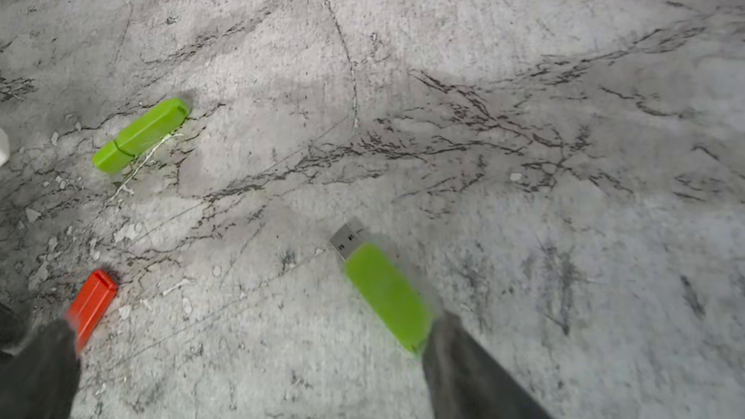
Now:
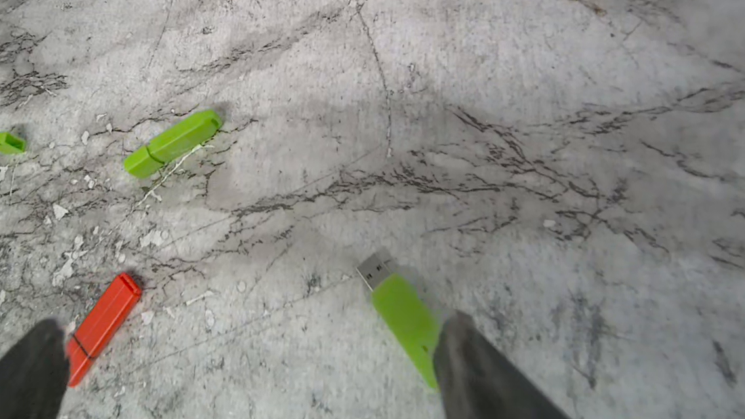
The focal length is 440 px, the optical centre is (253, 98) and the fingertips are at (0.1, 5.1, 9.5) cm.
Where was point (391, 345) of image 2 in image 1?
[368, 313]
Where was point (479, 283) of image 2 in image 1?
[450, 243]
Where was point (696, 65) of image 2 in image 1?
[649, 7]
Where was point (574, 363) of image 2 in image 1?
[547, 312]
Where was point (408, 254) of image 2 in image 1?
[380, 222]
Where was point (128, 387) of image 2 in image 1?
[108, 384]
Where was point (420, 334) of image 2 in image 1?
[394, 299]
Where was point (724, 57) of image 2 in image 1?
out of view
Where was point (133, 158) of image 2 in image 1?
[101, 153]
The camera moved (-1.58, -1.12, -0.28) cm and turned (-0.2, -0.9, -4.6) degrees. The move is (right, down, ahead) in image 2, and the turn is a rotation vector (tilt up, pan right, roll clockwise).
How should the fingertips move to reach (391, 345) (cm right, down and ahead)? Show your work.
In image 1: (368, 313)
Lens distortion: small
With the camera's turn undone = (368, 313) rotated by (0.2, 0.9, 4.6) degrees = (358, 321)
Shift in x = 358 - 391 = -33 px
Pixels from centre = 358 - 253 = 105 px
Depth = (focal length * move right - pixels from centre * move ahead) / shift = (440 * (-1.58) - 105 * (-0.28)) / (-33) = (-695.2 - (-29.4)) / (-33) = -665.8 / (-33) = 20.2 cm
Right of the camera ≈ 6.4 cm
Down from the camera ≈ 10.6 cm
Offset = (right, down, depth) - fingertips = (6.4, 10.6, 20.2) - (0.1, 5.1, 9.5) = (6.3, 5.5, 10.7) cm
Between the fingers? no
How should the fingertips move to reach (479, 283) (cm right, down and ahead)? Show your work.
In image 1: (450, 243)
Lens distortion: small
With the camera's turn undone = (450, 243) rotated by (0.2, 0.9, 4.6) degrees = (446, 258)
Shift in x = 446 - 479 = -33 px
Pixels from centre = 446 - 253 = 193 px
Depth = (focal length * move right - pixels from centre * move ahead) / shift = (440 * (-1.58) - 193 * (-0.28)) / (-33) = (-695.2 - (-54.04)) / (-33) = -641.16 / (-33) = 19.4 cm
Right of the camera ≈ 10.0 cm
Down from the camera ≈ 7.6 cm
Offset = (right, down, depth) - fingertips = (10.0, 7.6, 19.4) - (0.1, 5.1, 9.5) = (9.9, 2.5, 9.9) cm
Between the fingers? no
